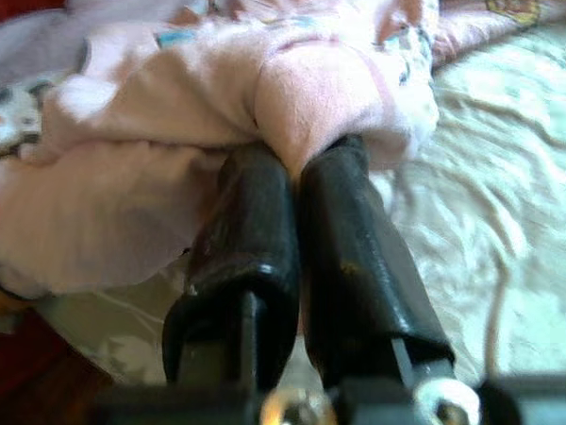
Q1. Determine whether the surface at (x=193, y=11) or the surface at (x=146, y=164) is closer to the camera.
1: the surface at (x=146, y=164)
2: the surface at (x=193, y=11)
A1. 1

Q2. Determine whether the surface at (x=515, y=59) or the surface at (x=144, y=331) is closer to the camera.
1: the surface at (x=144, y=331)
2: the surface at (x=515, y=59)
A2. 1

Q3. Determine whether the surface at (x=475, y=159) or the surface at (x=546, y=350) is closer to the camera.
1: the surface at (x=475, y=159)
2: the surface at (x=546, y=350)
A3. 2

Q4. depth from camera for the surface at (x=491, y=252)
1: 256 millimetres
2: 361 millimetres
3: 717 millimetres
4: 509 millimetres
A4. 2

